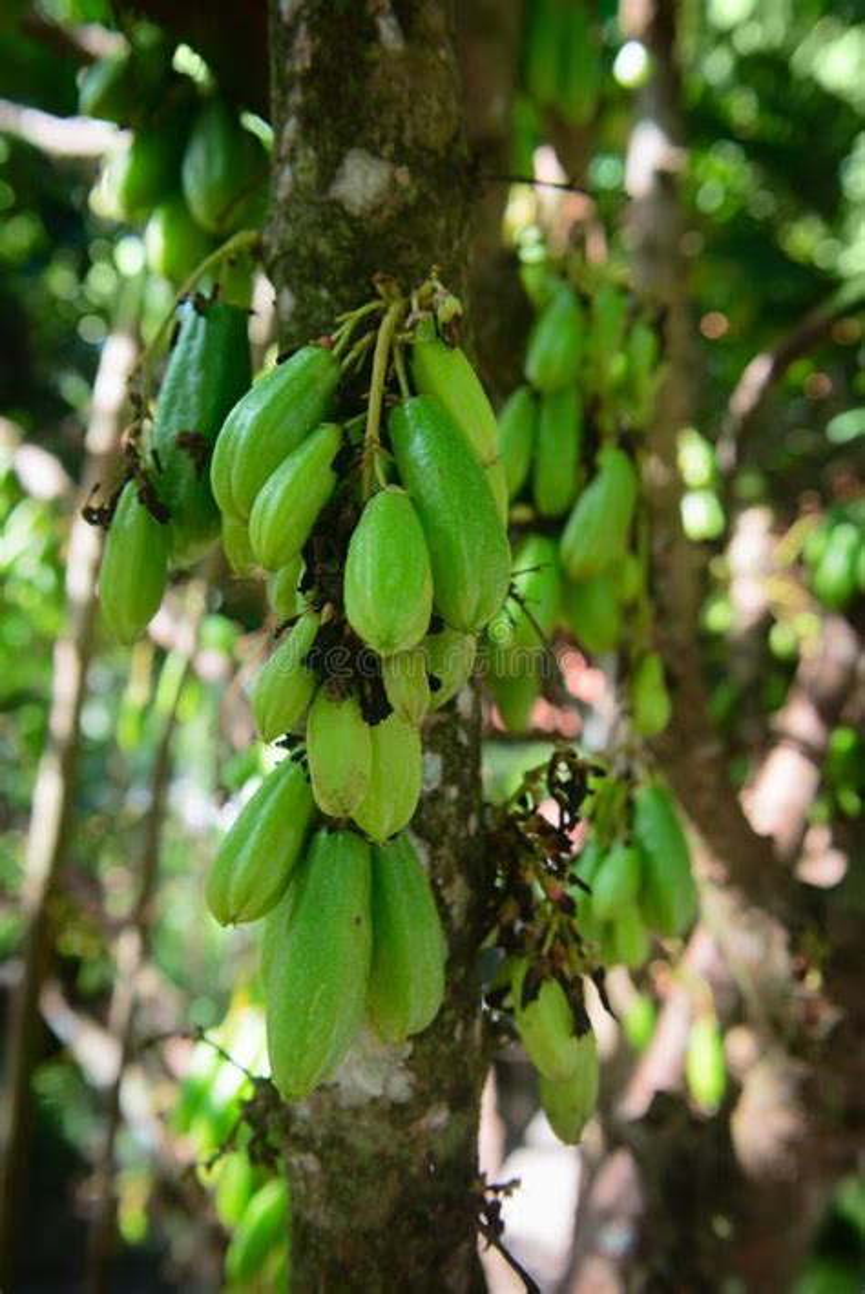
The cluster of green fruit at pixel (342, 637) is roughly 9 cm across.
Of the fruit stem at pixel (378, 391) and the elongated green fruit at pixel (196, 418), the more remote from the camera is the elongated green fruit.
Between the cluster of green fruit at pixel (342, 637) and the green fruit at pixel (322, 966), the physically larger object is the cluster of green fruit.
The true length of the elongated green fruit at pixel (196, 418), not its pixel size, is 8 cm.
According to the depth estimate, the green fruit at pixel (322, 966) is 45 cm from the camera.
